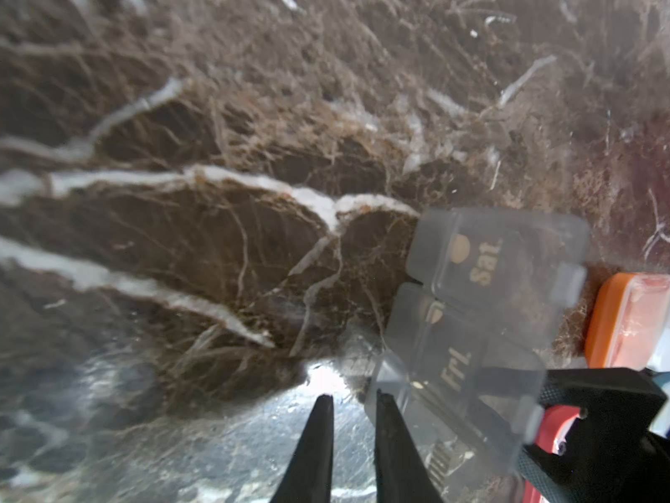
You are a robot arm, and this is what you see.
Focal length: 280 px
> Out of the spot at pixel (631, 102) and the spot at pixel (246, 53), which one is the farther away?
the spot at pixel (631, 102)
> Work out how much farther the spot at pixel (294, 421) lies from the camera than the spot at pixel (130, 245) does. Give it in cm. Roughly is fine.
about 3 centimeters
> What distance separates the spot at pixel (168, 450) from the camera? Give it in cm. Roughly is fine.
about 9 centimeters
